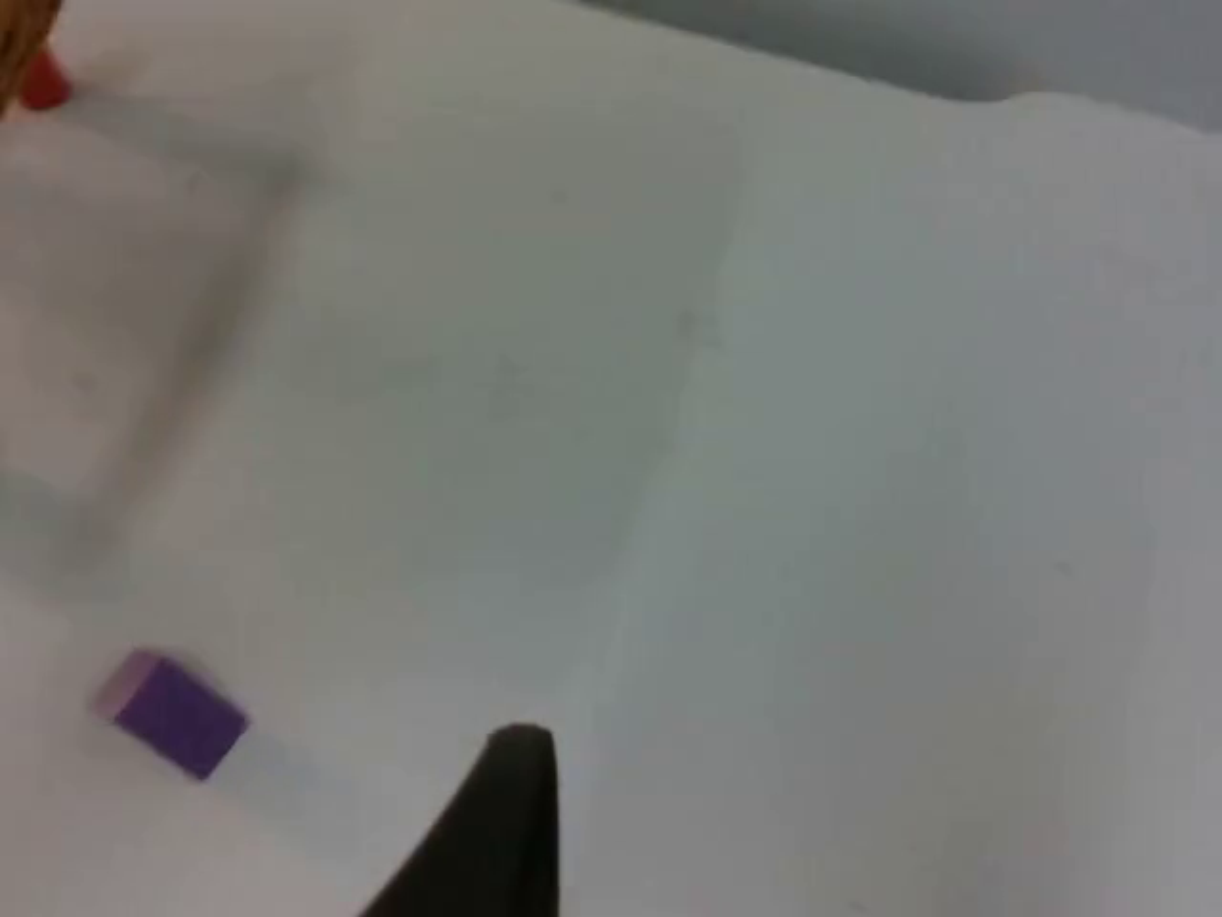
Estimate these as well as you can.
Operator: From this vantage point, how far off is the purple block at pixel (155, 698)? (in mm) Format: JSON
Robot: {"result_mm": 432}
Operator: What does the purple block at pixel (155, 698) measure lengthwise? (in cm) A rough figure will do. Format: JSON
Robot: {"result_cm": 6}
